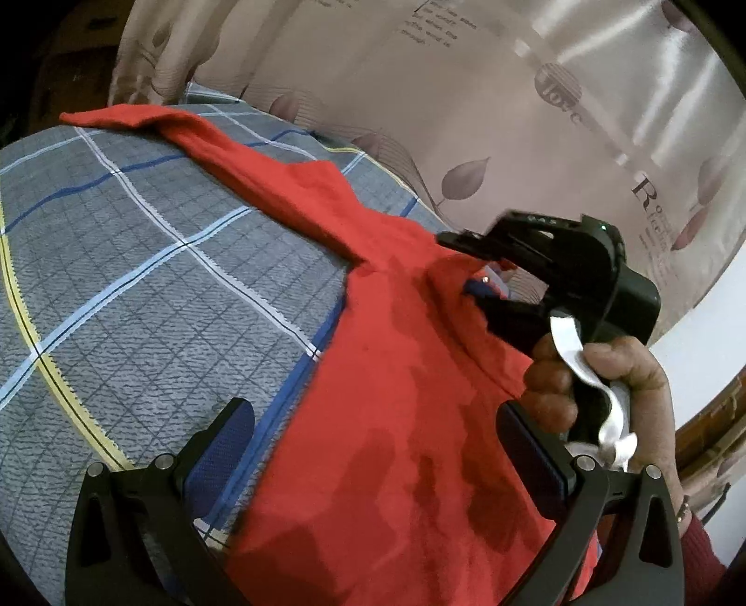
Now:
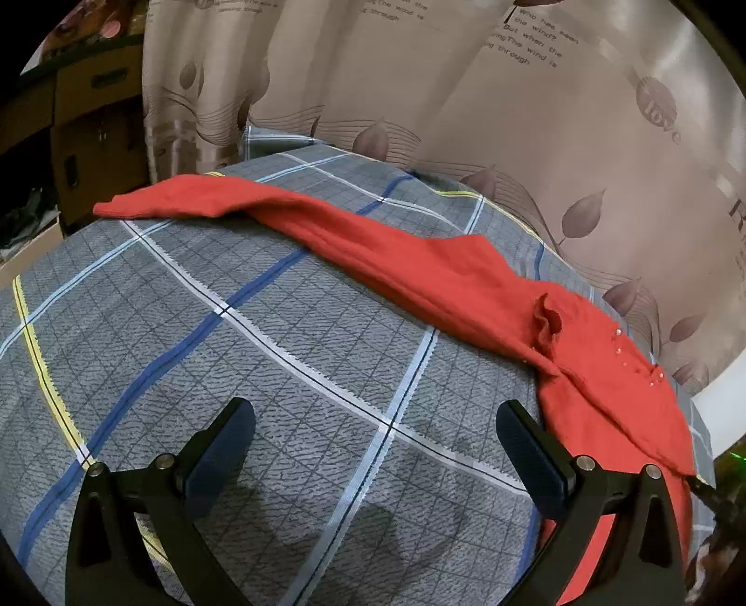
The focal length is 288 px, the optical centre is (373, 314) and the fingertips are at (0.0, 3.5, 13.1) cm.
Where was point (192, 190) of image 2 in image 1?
[127, 112]
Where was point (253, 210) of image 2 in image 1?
[160, 125]
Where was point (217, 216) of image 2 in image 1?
[136, 126]
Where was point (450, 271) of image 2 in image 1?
[296, 185]
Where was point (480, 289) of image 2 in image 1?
[319, 199]
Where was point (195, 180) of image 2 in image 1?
[132, 107]
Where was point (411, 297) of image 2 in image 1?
[247, 185]
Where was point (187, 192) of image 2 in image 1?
[124, 112]
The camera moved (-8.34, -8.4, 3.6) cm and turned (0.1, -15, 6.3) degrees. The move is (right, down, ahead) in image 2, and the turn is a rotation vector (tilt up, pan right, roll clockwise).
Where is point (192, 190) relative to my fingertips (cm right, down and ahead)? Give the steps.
In image 1: (127, 112)
Lens distortion: too large to triangulate
Depth by eye ≈ 18.2 cm
Right of the camera ≈ -14.6 cm
Down from the camera ≈ -10.0 cm
Offset = (right, down, depth) - fingertips = (-14.6, -10.0, 18.2) - (0.0, 3.5, 13.1) = (-14.6, -13.5, 5.1) cm
Between the fingers? no
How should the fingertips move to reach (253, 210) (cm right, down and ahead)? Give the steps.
In image 1: (160, 125)
Lens distortion: too large to triangulate
Depth by eye ≈ 18.7 cm
Right of the camera ≈ -8.8 cm
Down from the camera ≈ -7.6 cm
Offset = (right, down, depth) - fingertips = (-8.8, -7.6, 18.7) - (0.0, 3.5, 13.1) = (-8.8, -11.1, 5.6) cm
Between the fingers? no
